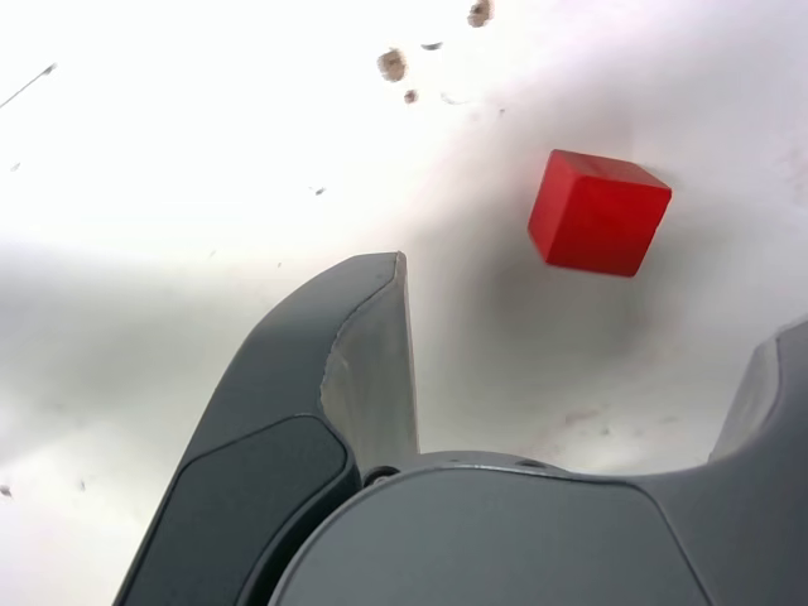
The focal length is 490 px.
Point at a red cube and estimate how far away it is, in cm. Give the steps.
Pixel: (599, 208)
Edge pixels: (538, 197), (654, 233)
Apparent size = √((654 - 538)² + (233 - 197)²) = 121 px
Actual size ≈ 5.1 cm
Depth = focal length × actual size / apparent size = 490 × 5.1 / 121 = 20.7 cm
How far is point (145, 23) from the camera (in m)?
0.199
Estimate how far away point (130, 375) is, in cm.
29.6
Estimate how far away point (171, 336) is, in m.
0.280
